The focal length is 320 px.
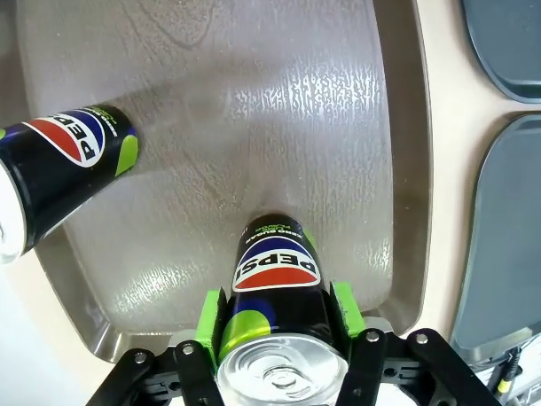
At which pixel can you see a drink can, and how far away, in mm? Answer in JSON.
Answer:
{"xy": [278, 276], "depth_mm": 133}

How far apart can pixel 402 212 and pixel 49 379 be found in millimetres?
458

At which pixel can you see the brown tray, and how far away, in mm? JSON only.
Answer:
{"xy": [248, 122], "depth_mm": 194}

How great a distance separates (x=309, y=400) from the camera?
0.348 ft

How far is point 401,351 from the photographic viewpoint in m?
0.09

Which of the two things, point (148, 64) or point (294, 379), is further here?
point (148, 64)

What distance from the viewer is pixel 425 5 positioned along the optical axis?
6.58 inches

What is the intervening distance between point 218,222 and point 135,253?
0.07 m

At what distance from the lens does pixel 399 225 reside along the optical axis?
219mm

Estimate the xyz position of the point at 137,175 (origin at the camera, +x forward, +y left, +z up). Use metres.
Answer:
(0.205, 0.090, 0.018)

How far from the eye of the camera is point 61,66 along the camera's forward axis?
17.4cm

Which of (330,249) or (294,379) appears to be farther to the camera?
(330,249)

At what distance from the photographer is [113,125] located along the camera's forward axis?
163 mm

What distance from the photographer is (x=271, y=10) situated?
6.65 inches

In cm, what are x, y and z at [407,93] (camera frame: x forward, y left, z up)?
(17.7, -8.4, 6.7)

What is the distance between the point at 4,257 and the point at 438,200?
262 mm

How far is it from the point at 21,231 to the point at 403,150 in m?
0.21

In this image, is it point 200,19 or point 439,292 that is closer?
point 200,19

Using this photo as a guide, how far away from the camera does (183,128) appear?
0.637 ft
